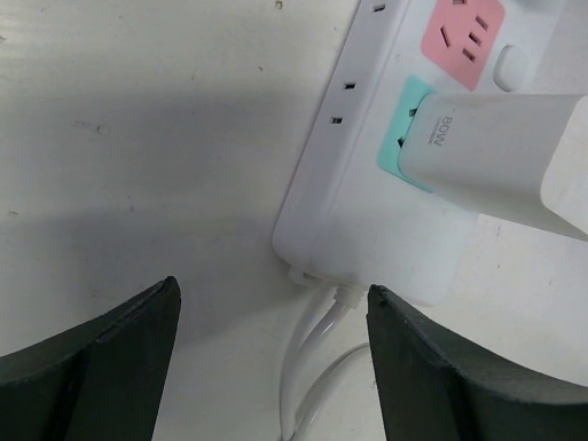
(1) Tell me how far into the scene the spot at pixel 80,242 sits, measured from the camera.
a. 14.2 cm
b. 26.7 cm
Solution: a
(2) how far is it the spot at pixel 407,383 to the spot at pixel 298,69
a. 11.7 cm
b. 6.3 cm
c. 3.4 cm
d. 21.8 cm
Solution: a
(3) Which is the far one, the spot at pixel 93,149 or the spot at pixel 298,69?
a. the spot at pixel 93,149
b. the spot at pixel 298,69
Solution: b
(4) Which of the spot at pixel 407,383 or the spot at pixel 179,1 is the shorter distance from the camera?
a. the spot at pixel 179,1
b. the spot at pixel 407,383
Solution: b
(5) In this image, is the spot at pixel 7,117 over 20 cm away from the camera?
a. Yes
b. No
Solution: b
